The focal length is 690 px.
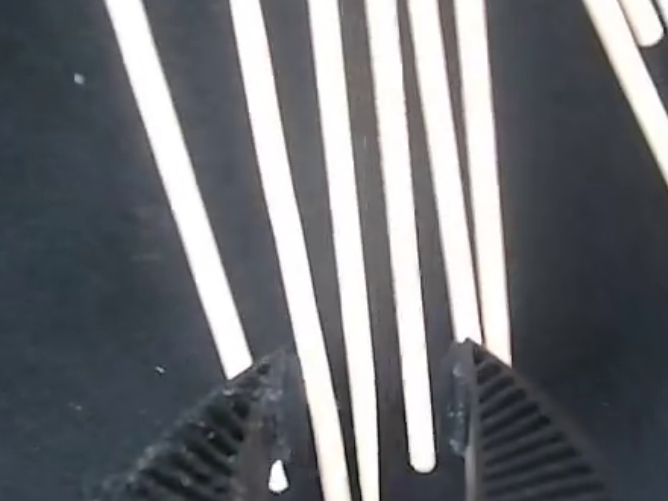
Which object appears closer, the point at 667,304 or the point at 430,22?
the point at 430,22

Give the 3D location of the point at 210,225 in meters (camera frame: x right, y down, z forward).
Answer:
(-0.025, -0.005, 0.140)

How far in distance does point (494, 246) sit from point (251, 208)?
0.180 feet

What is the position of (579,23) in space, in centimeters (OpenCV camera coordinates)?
(5.2, -4.9, 14.8)

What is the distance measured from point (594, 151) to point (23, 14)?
0.12m

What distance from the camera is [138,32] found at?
0.13 m

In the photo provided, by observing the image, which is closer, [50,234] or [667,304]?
[50,234]

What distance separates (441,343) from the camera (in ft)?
0.51

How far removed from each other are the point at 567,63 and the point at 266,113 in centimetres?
6.6

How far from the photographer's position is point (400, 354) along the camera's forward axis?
15.4cm

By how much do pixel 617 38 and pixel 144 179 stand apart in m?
0.10

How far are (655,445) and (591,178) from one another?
0.07 meters

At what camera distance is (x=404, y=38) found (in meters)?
0.14

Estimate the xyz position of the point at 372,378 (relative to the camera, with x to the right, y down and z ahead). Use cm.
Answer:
(0.9, 2.9, 15.4)

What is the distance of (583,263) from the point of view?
160 millimetres

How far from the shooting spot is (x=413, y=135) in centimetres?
14.5

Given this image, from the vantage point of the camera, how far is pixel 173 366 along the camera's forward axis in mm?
144

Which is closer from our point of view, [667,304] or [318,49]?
[318,49]

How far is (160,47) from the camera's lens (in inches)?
5.17

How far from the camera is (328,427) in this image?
0.15 metres
